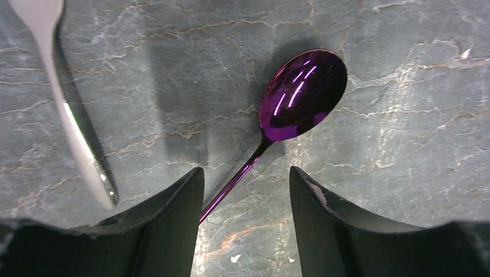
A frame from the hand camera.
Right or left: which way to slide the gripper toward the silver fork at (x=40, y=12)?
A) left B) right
A
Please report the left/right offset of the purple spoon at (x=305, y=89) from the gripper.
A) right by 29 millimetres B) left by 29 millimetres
A
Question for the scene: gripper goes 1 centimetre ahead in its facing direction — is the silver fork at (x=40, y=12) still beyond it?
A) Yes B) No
A
